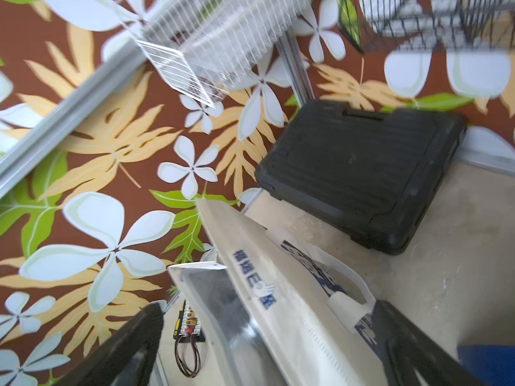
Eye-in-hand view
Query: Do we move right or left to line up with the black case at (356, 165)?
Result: right
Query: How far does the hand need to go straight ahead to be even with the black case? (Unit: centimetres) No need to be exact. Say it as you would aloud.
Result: thirty-five centimetres
